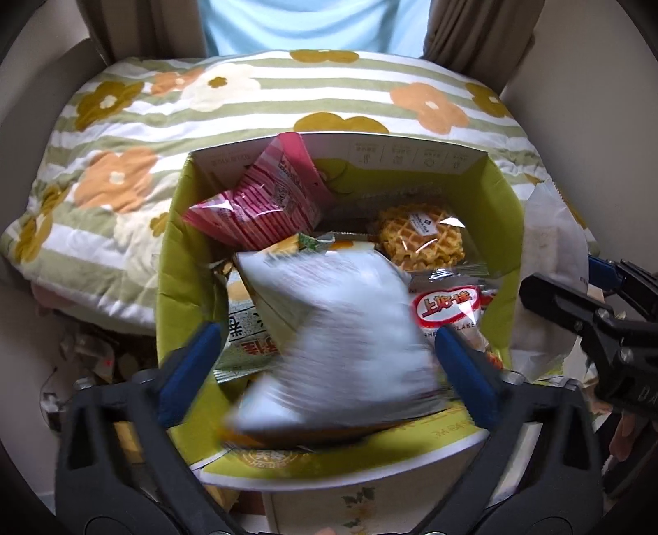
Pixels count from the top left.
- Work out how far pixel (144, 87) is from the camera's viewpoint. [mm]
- 632 mm
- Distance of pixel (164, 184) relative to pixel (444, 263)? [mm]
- 626 mm
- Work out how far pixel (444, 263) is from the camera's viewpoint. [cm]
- 22.2 cm
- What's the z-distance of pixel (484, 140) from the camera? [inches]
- 27.7 in
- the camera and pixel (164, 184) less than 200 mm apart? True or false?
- False
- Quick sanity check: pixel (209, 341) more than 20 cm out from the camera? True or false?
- False
